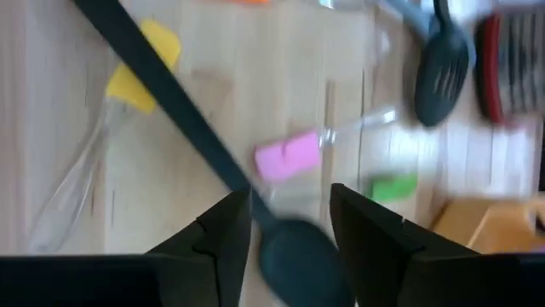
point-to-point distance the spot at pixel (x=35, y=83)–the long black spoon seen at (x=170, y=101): 81 millimetres.
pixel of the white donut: Can't see any white donut.
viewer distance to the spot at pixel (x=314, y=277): 253 millimetres.
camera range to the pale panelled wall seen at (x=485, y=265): Not found.
